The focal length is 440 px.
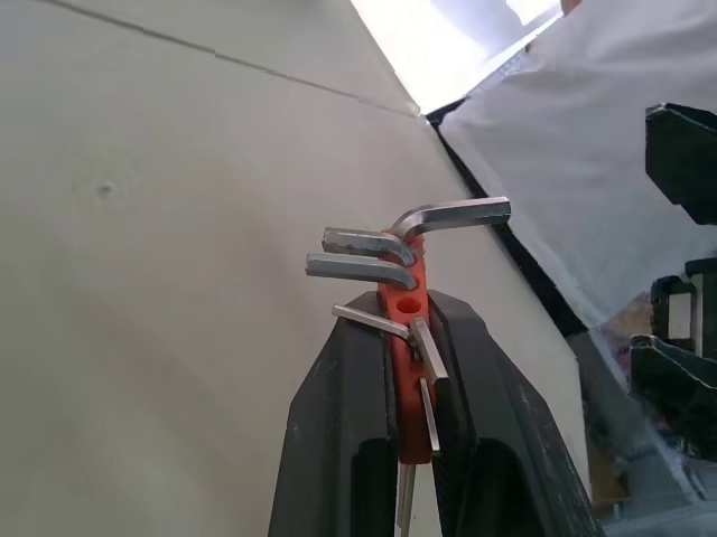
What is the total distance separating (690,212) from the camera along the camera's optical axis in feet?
0.53

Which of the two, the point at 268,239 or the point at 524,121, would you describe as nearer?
the point at 268,239

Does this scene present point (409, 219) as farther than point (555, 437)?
Yes

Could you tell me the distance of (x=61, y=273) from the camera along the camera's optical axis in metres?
0.10

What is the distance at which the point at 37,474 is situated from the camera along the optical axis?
8.1cm

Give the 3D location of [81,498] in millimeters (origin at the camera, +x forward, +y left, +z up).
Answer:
(85, 54, -45)

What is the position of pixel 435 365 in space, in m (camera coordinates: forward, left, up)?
(0.070, -0.012, -0.015)

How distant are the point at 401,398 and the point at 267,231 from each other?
0.386ft

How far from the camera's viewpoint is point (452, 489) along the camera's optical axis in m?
0.07

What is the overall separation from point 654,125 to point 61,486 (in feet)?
0.63

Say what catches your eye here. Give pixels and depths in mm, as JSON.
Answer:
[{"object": "hex key holder", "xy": [402, 368], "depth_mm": 75}]

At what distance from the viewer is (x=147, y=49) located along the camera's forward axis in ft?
0.57

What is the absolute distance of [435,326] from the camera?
8.2cm

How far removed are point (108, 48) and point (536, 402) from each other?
176 mm

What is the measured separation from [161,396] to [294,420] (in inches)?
2.31

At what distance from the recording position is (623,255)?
1.827 feet

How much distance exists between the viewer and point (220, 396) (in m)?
0.12
